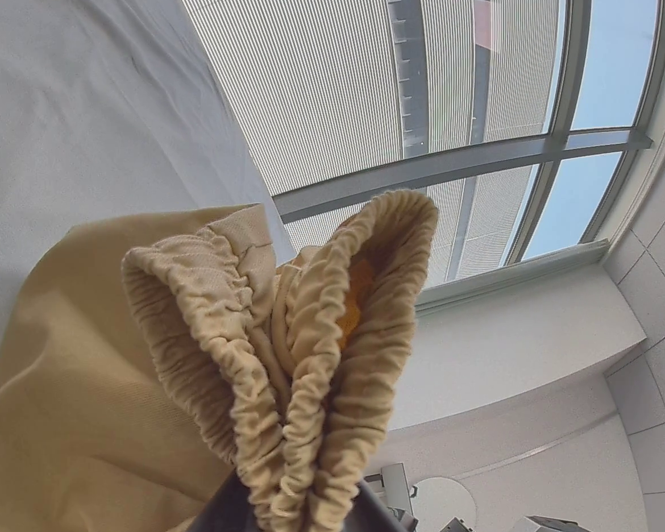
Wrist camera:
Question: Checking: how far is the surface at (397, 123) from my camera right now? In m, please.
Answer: The depth of the surface at (397, 123) is 1.3 m.

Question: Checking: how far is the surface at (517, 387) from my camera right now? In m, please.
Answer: The depth of the surface at (517, 387) is 1.8 m.

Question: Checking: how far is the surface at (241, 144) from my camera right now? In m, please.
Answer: The depth of the surface at (241, 144) is 1.0 m.

